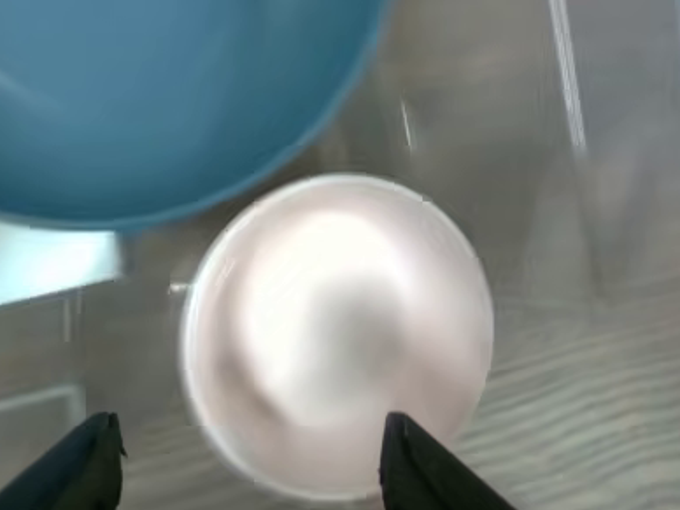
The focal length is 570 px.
The blue bowl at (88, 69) is located 185 mm from the end effector's fingertips.
